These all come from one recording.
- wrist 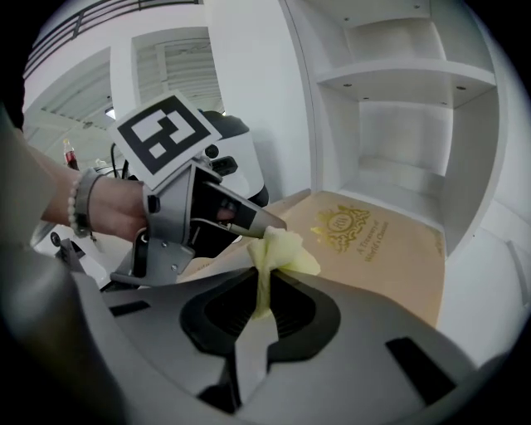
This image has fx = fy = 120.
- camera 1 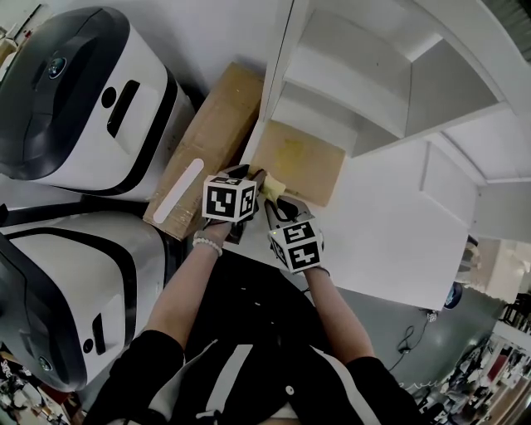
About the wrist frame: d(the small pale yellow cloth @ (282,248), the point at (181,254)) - 86mm
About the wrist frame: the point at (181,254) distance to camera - 91mm
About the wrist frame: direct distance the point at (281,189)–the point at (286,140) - 309mm
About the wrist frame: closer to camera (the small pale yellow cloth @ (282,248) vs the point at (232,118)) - the small pale yellow cloth @ (282,248)
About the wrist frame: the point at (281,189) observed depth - 799mm
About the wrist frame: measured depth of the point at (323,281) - 72mm
